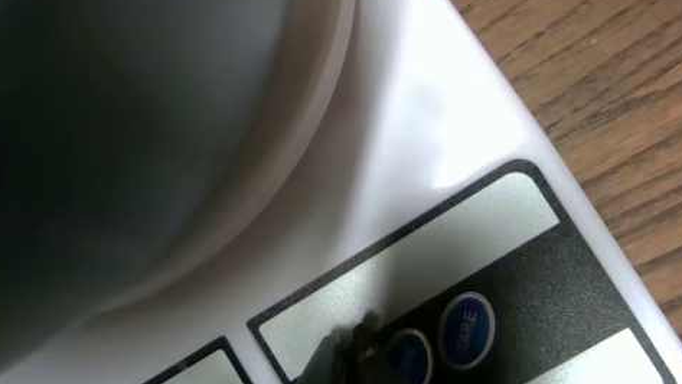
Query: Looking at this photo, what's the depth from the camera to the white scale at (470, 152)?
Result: About 9.4 centimetres.
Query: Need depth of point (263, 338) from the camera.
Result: About 9.9 centimetres.
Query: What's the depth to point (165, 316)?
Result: About 10.4 centimetres.
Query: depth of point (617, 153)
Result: About 10.8 centimetres.
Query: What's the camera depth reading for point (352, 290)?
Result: About 9.7 centimetres.
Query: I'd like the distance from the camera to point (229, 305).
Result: About 10.1 centimetres.
